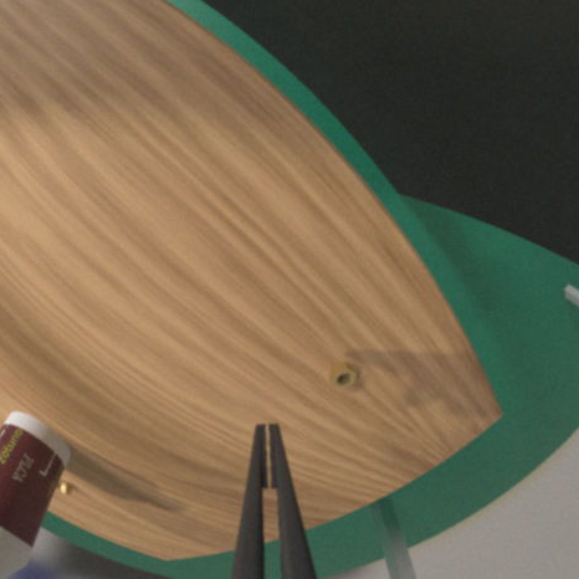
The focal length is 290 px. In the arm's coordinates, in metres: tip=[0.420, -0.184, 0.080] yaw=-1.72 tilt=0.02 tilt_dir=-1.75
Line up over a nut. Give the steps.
Nut: pixel (344, 378)
Spot straight below the gripper: (261, 336)
Offset right in the image ≈ 0.045 m
Offset up in the image ≈ -0.031 m
Image right, in the arm's axes = (cos(yaw), sin(yaw)) = (cos(-1.72), sin(-1.72)) = (-0.149, -0.989)
Image up, in the arm's axes = (-sin(yaw), cos(yaw)) = (0.989, -0.149)
Move = offset right × image right + offset up × image up = 0.045 × (-0.149, -0.989) + (-0.031) × (0.989, -0.149) = (-0.037, -0.040) m
Target = tip + move = (0.420, -0.184) + (-0.037, -0.040) = (0.383, -0.224) m
Length of the move = √((-0.037)² + (-0.040)²) = 0.054 m
Lined up to begin with (within 0.02 m)? 0.054 ≥ 0.02, so no
